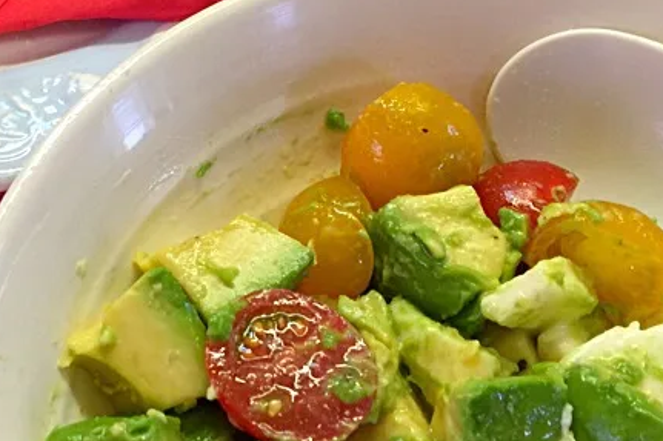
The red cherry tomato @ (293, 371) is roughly 1.0 inches across.
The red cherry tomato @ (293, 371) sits 10.2 inches from the camera.
